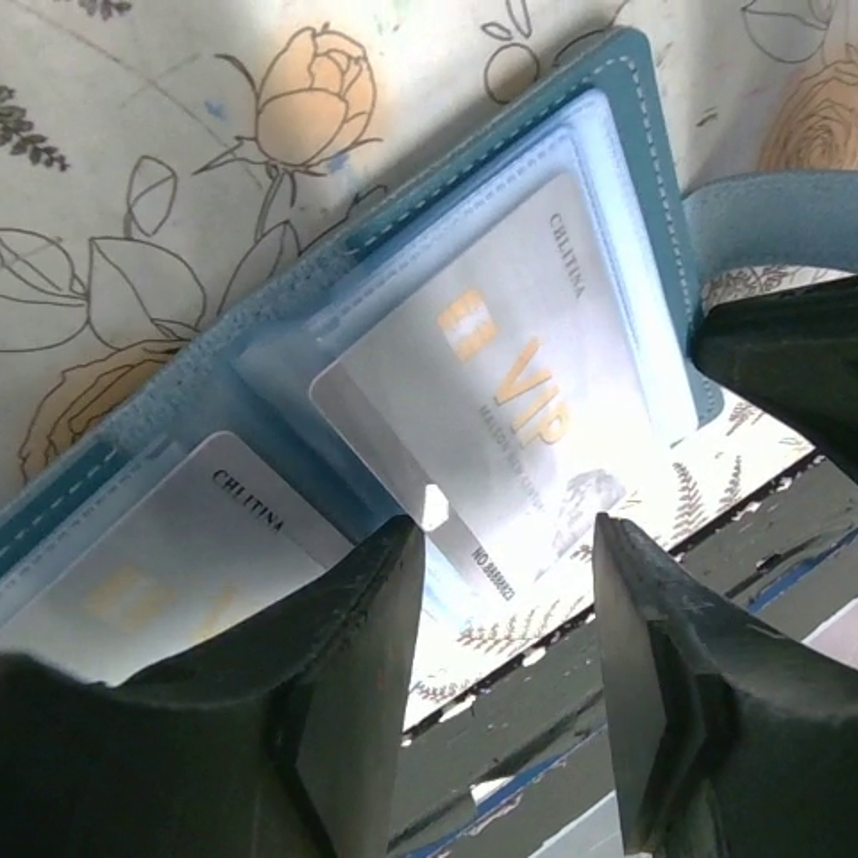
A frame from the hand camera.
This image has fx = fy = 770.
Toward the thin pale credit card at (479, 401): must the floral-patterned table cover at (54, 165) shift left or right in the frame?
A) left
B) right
B
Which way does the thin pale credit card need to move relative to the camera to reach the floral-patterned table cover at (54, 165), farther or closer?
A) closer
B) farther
A
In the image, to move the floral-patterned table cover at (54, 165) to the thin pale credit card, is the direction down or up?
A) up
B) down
B
